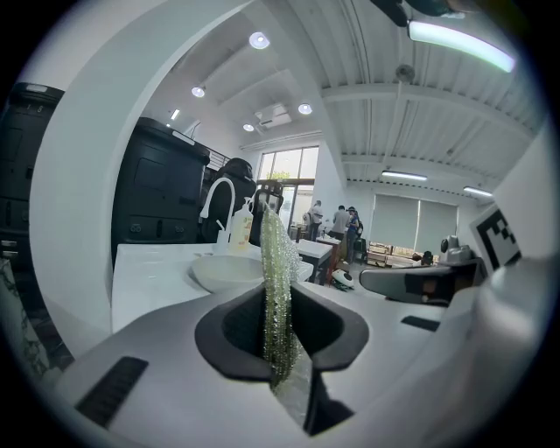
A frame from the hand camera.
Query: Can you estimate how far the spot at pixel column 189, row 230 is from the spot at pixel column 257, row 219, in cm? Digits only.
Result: 89.7
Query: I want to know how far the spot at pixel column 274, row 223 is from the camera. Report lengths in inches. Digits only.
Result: 4.4
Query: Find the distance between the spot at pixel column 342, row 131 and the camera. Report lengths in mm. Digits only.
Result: 2186
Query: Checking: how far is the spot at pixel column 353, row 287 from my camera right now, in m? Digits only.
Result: 2.003
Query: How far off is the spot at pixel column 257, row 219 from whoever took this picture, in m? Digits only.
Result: 1.538
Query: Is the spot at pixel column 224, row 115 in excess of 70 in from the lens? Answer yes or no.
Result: yes
